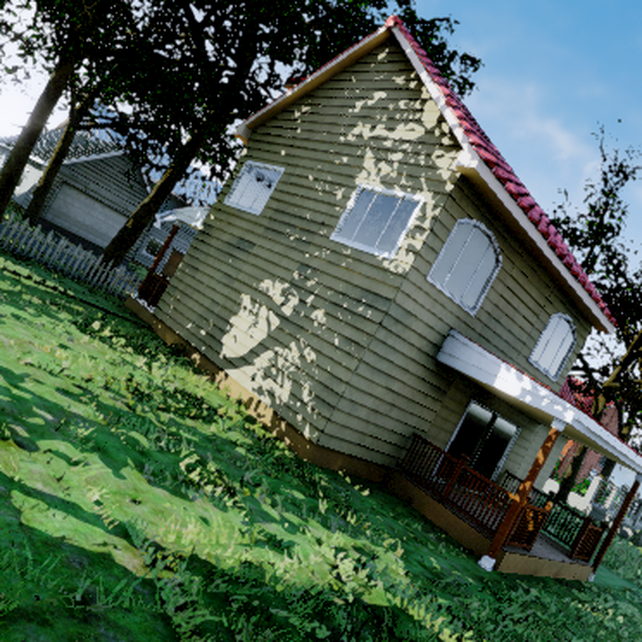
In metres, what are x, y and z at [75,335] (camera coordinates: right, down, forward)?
(-4.54, 0.27, 10.54)

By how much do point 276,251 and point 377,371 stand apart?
4304 mm

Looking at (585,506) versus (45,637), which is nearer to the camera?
(45,637)

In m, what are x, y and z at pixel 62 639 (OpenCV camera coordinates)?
(-1.47, 1.83, 3.27)

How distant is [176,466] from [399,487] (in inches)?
240

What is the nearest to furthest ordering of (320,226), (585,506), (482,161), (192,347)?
(482,161) < (320,226) < (192,347) < (585,506)

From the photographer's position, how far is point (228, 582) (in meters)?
4.77

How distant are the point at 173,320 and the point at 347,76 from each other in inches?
309

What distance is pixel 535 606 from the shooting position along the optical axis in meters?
8.57

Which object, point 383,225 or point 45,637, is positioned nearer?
point 45,637

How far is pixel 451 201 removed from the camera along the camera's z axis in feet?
33.8

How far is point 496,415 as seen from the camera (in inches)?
546

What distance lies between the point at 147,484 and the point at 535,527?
25.8 ft

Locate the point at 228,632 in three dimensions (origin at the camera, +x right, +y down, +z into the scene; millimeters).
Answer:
(-665, 2286, 4094)

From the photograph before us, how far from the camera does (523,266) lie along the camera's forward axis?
40.9 ft

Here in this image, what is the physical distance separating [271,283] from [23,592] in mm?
9752

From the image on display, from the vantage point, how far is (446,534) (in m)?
10.3

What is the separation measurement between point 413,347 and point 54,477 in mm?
7353

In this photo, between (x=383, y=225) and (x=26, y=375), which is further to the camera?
(x=383, y=225)

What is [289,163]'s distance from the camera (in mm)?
14309

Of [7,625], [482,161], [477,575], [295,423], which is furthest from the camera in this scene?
[295,423]

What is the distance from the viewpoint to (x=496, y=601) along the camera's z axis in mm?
7930

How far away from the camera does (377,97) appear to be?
42.1 feet
